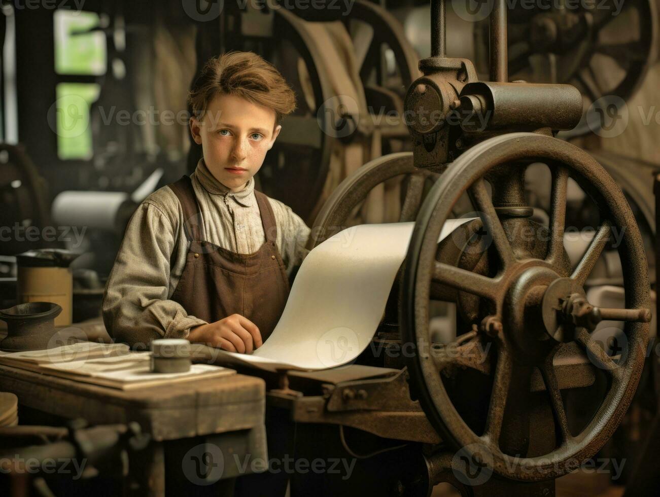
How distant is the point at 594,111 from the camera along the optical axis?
10.6 feet

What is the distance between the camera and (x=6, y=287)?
2492 millimetres

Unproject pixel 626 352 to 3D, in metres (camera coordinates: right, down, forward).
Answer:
(0.62, 0.22, 1.63)

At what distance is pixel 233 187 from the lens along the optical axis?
1839mm

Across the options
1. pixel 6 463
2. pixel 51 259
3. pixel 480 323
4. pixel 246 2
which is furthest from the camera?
pixel 246 2

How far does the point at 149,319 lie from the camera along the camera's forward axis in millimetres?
1629

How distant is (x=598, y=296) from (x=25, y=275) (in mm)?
2058

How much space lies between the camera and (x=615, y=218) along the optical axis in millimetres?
1604

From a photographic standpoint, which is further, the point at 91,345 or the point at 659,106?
the point at 659,106

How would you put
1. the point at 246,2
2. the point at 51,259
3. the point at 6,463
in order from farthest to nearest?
1. the point at 246,2
2. the point at 51,259
3. the point at 6,463

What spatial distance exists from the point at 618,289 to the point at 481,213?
1742mm

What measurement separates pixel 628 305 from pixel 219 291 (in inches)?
34.9

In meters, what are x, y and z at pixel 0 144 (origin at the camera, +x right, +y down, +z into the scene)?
(-1.09, -0.34, 2.58)

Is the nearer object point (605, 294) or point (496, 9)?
point (496, 9)

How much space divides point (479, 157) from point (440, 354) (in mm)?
363

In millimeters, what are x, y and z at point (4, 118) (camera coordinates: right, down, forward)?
(-1086, -433, 2604)

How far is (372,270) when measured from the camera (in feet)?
5.40

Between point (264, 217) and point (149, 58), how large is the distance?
1185 mm

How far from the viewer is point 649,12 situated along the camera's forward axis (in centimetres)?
313

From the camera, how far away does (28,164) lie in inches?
103

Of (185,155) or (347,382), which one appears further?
(185,155)

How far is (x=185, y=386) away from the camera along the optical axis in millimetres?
1287

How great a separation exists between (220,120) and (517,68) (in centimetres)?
187
